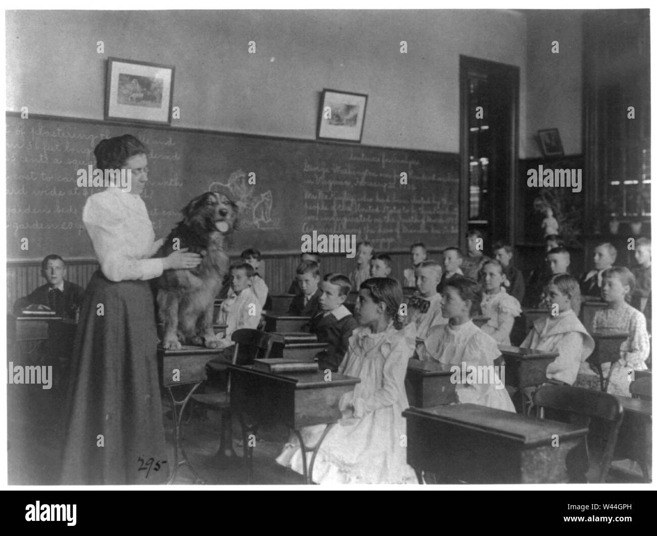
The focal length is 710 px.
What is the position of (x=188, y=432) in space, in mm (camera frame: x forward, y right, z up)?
(3768, -743, -871)

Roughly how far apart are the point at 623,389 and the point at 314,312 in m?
1.73

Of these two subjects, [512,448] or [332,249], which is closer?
[512,448]

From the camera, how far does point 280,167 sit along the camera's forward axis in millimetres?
4992

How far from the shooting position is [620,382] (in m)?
3.74

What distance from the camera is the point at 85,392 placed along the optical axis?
3299 mm

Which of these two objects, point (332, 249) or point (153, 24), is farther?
point (332, 249)

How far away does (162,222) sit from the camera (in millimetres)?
3686

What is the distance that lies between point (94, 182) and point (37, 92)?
558mm

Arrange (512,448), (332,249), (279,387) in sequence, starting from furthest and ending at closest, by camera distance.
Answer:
1. (332,249)
2. (279,387)
3. (512,448)

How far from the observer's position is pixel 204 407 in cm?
366

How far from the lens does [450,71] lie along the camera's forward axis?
4.79m

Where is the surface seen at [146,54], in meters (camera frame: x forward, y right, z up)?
(3.91, -1.00, 1.18)

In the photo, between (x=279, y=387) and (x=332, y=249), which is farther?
(x=332, y=249)

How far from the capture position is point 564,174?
4227 millimetres

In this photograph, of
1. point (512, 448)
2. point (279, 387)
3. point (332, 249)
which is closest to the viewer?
point (512, 448)

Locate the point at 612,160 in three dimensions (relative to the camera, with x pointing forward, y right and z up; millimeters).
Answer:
(5598, 2237, 849)

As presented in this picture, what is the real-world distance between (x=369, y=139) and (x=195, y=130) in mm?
1283

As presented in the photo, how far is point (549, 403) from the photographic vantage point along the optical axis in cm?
290

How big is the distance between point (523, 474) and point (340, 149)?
10.3 feet

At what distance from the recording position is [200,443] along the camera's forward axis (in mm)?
3682

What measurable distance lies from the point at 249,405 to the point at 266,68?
229 centimetres

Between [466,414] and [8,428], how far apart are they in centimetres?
216
